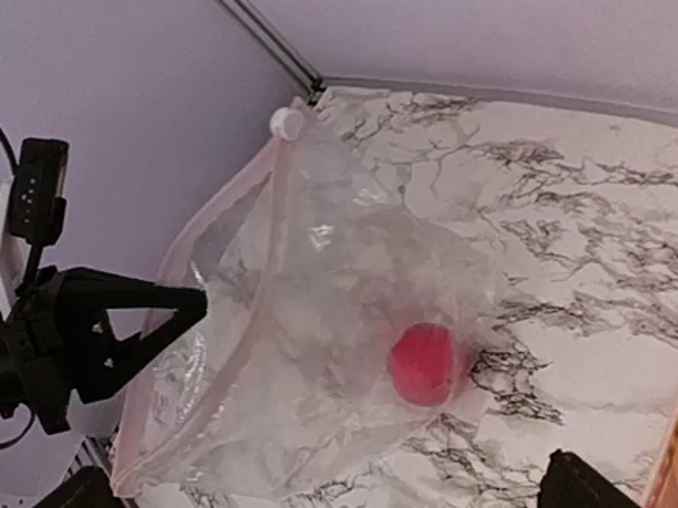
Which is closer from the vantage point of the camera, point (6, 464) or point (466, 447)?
point (466, 447)

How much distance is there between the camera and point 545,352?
45.4 centimetres

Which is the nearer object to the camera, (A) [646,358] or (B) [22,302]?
(B) [22,302]

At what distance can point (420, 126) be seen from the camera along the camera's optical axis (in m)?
0.677

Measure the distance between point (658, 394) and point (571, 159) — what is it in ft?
0.862

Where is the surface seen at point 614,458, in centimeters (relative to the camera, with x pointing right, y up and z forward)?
(22.8, -17.0, 37.5)

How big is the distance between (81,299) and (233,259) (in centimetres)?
8.8

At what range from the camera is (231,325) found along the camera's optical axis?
30.9cm

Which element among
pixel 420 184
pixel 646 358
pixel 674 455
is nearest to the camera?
pixel 674 455

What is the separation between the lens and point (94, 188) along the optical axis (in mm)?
703

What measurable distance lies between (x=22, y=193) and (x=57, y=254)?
1.721 ft

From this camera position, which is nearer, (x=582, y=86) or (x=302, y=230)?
(x=302, y=230)

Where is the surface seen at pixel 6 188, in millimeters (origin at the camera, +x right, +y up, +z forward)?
(-164, 31, 225)

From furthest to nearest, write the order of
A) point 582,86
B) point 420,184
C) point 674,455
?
point 420,184 → point 582,86 → point 674,455

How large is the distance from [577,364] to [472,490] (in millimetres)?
145

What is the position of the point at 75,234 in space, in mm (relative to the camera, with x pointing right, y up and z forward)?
(-379, 25, 697)

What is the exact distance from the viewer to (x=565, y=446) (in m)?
0.404

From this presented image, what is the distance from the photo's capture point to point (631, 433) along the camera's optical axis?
1.234ft

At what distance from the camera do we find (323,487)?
0.516 m

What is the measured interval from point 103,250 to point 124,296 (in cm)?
52.5

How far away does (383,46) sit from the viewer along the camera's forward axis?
2.317 feet

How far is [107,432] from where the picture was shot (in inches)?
31.58

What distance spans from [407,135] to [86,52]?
0.462 metres
